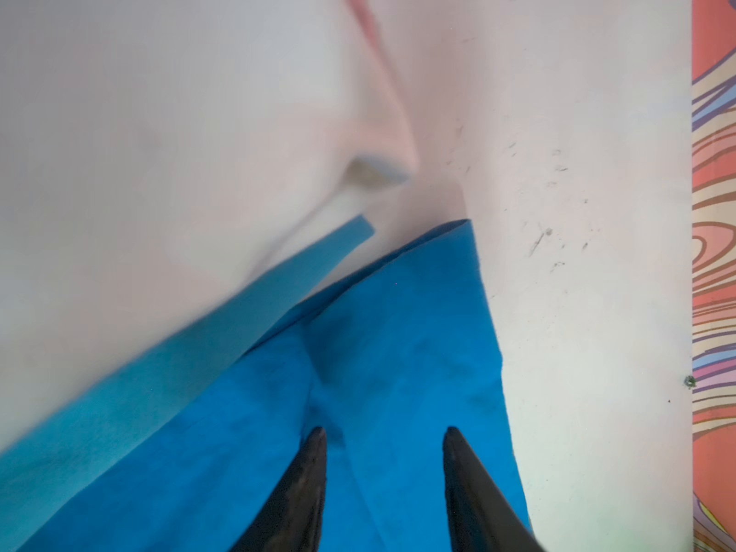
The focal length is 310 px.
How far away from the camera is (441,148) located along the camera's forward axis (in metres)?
0.14

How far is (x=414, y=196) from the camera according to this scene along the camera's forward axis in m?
0.14

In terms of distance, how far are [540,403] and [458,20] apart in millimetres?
227

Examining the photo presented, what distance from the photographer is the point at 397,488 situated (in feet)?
0.54

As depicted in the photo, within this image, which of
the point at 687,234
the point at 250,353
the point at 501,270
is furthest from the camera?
the point at 687,234

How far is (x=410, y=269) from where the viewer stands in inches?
5.58

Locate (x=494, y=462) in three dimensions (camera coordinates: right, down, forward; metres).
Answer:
(0.082, 0.112, 0.197)

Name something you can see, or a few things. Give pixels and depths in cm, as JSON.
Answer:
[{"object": "white shirt", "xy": [131, 192], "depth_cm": 5.7}]

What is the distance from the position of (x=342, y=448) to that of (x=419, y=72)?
0.16 metres

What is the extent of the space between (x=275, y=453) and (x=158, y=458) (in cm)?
4.1

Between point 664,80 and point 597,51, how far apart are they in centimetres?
9.1

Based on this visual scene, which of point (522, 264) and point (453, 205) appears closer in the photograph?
point (453, 205)

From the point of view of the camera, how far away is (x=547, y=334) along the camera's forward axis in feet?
0.68

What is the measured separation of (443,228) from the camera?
0.15 metres

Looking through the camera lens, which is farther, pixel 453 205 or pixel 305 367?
pixel 453 205

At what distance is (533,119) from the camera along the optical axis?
0.17m

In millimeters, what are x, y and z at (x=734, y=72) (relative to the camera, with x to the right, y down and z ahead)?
(308, -160, 239)

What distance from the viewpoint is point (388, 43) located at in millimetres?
125
